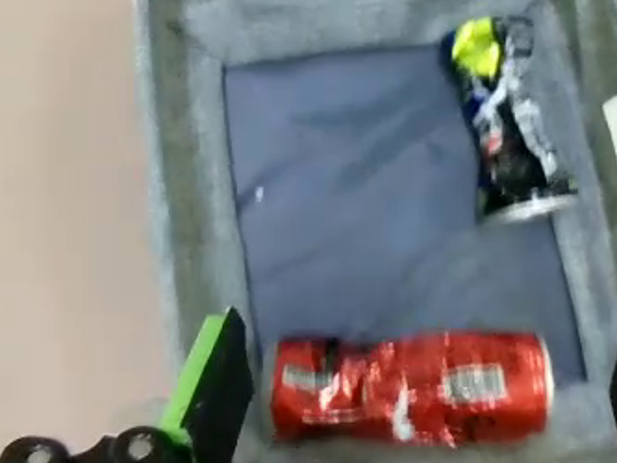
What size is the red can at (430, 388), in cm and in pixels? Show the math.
Real size ≈ 12.3 cm
Edge pixels: (273, 388), (553, 388)
Size in the image = 553 - 273 = 280 px
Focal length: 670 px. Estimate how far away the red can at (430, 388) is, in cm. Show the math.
Depth = focal length · real size / size in the image = 670 · 12.3 / 280 = 29.4 cm
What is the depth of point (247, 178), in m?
0.348
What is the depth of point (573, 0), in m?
0.343
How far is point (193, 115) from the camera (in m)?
0.331
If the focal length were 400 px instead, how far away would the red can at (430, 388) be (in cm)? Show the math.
Depth = focal length · real size / size in the image = 400 · 12.3 / 280 = 17.6 cm
